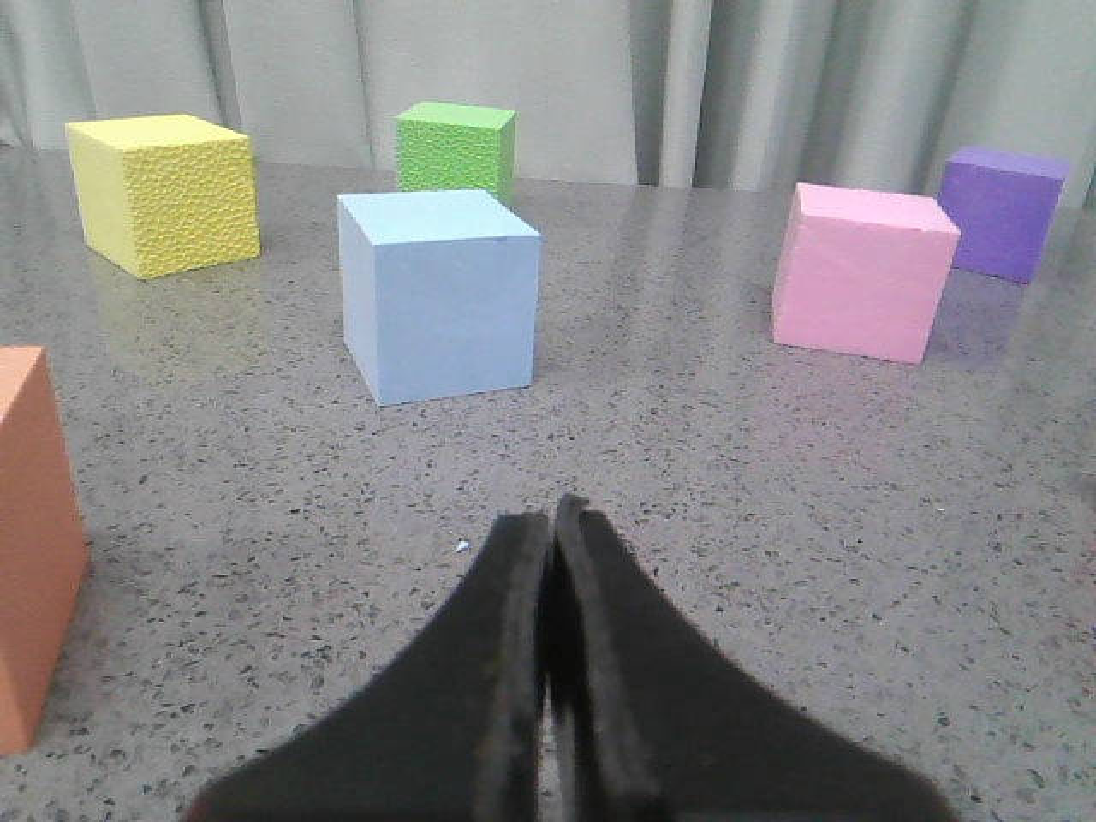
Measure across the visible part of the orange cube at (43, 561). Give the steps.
True span: about 7.5 cm
Endpoints: (43, 351), (43, 702)
Apparent span = 702 - 351 = 351 px
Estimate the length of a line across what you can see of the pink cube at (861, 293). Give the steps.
True span: about 7.7 cm
Endpoints: (852, 352), (877, 192)
Apparent span = sqrt((877 - 852)^2 + (352 - 192)^2) = 162 px
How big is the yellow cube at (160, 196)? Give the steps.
True span: about 8.1 cm
Endpoints: (79, 203), (253, 188)
Apparent span = sqrt((253 - 79)^2 + (203 - 188)^2) = 175 px
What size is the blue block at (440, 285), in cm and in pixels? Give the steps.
True span: about 8.1 cm
Endpoints: (437, 192), (445, 396)
Apparent span = sqrt((445 - 437)^2 + (396 - 192)^2) = 204 px
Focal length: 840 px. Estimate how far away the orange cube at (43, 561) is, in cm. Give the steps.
Distance from the camera = focal length * true span / apparent span = 840 * 7.5 / 351 = 17.9 cm
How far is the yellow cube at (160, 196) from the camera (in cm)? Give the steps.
Distance from the camera = focal length * true span / apparent span = 840 * 8.1 / 175 = 38.9 cm
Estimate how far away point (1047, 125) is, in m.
0.640
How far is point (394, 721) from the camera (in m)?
0.067
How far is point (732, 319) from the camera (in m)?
0.398
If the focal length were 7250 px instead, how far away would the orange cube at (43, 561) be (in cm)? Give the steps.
Distance from the camera = focal length * true span / apparent span = 7250 * 7.5 / 351 = 154.9 cm
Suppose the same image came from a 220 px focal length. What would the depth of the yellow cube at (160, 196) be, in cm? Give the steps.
Distance from the camera = focal length * true span / apparent span = 220 * 8.1 / 175 = 10.2 cm
